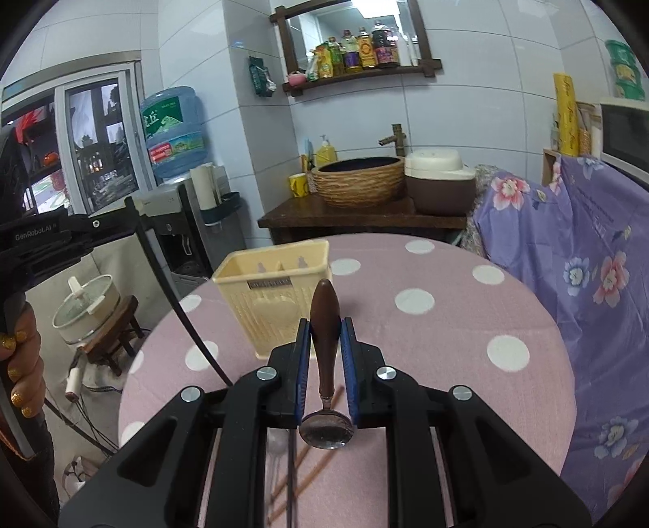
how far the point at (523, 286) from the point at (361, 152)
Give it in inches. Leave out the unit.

38.8

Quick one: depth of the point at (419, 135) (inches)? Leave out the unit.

38.8

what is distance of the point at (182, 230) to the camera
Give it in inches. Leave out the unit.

34.8

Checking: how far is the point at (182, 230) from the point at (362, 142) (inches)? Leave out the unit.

35.7

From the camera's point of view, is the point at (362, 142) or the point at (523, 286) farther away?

point at (362, 142)

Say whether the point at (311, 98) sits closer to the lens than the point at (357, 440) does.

nope

